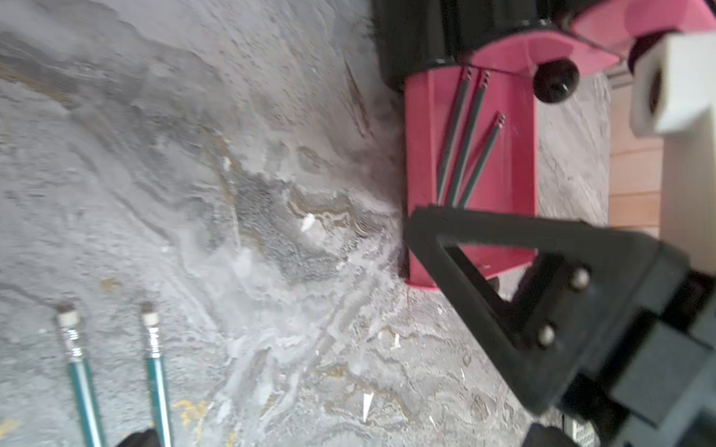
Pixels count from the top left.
Q: How far would I have to move to get from the pulled-out bottom tray @ <512, 156> to the surface at <127, 249> in a straight line?
Options: 0.337 m | 0.554 m
A: 0.337 m
Q: Which is nearer to the camera, would you say: the pulled-out bottom tray @ <512, 156> or the surface at <105, 224>?
Options: the pulled-out bottom tray @ <512, 156> | the surface at <105, 224>
A: the surface at <105, 224>
Q: Is the distance from the camera to the surface at <127, 249> greater than the distance to the surface at <382, 351>?
Options: No | Yes
A: No
Q: Give an estimate of the distance between the surface at <468, 310> and the surface at <63, 284>.
Options: 0.288 m | 0.167 m
A: 0.167 m
Q: The surface at <63, 284> is how far from the camera?
Options: 0.073 m | 0.158 m | 0.034 m
A: 0.158 m
Q: What is the distance between the surface at <105, 224> and the surface at <382, 351>, measured point to point?
Options: 1.505 m | 0.765 m | 0.198 m | 0.389 m
A: 0.198 m
